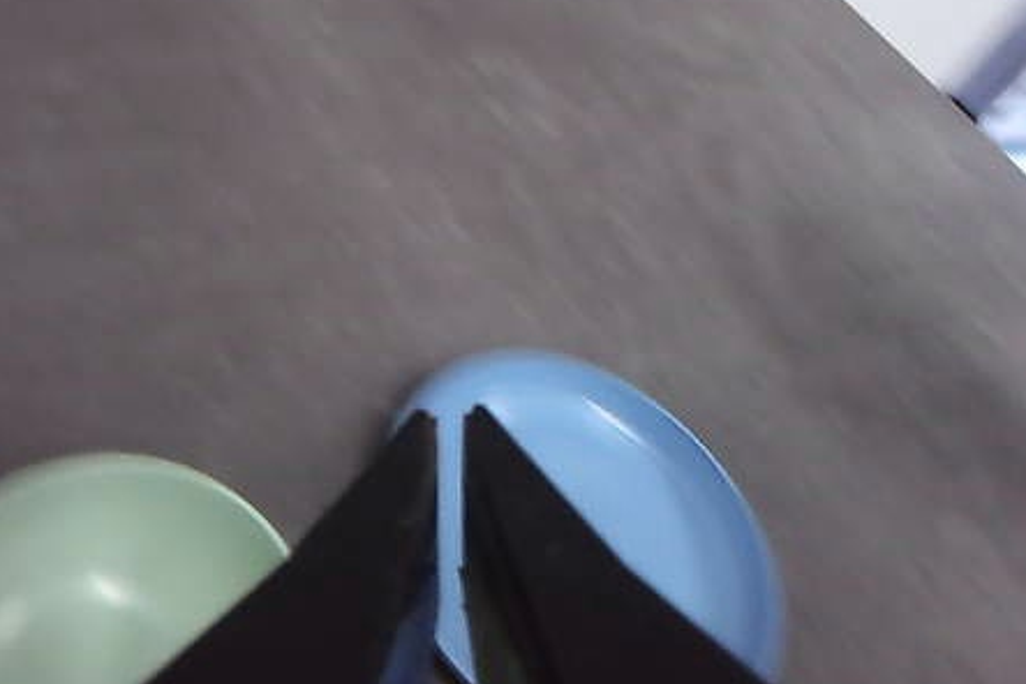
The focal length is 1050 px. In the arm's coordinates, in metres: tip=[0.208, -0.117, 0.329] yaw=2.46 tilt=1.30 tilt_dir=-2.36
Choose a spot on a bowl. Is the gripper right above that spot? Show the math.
Bowl: at (77, 590)
Going straight down, the gripper lands: below the picture
Offset right in the picture ≈ -0.043 m
Offset up in the picture ≈ 0.149 m
Picture right, in the arm's axes = (cos(yaw), sin(yaw)) = (cos(2.46), sin(2.46)) = (-0.777, 0.630)
Picture up, in the arm's axes = (-sin(yaw), cos(yaw)) = (-0.630, -0.777)
Move = offset right · picture right + offset up · picture up = -0.043 · (-0.777, 0.630) + 0.149 · (-0.630, -0.777) = (-0.060, -0.143) m
Goal = tip + move = (0.208, -0.117) + (-0.060, -0.143) = (0.148, -0.260) m
Length of the move = √((-0.060)² + (-0.143)²) = 0.155 m
Lined up (within 0.02 m)? 0.155 ≥ 0.02, so no
